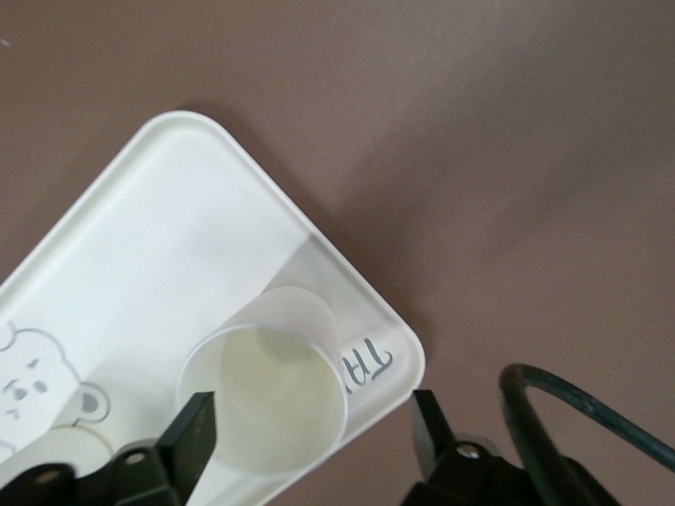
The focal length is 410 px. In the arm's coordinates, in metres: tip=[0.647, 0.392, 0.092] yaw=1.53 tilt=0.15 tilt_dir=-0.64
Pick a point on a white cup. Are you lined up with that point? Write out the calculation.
White cup: at (270, 366)
Spot straight below the gripper: (332, 321)
Gap right in the image: about -0.039 m
Gap up in the image: about -0.031 m
Image right, in the arm's axes = (cos(yaw), sin(yaw)) = (cos(1.53), sin(1.53)) = (0.041, 0.999)
Image up, in the arm's axes = (-sin(yaw), cos(yaw)) = (-0.999, 0.041)
Move = gap right * image right + gap up * image up = -0.039 * (0.041, 0.999) + (-0.031) * (-0.999, 0.041) = (0.029, -0.040) m
Target = tip + move = (0.647, 0.392) + (0.029, -0.040) = (0.676, 0.352) m
Distance to move = sqrt(0.029^2 + (-0.040)^2) = 0.049 m
Lined up (within 0.02 m)? 0.049 >= 0.02, so no
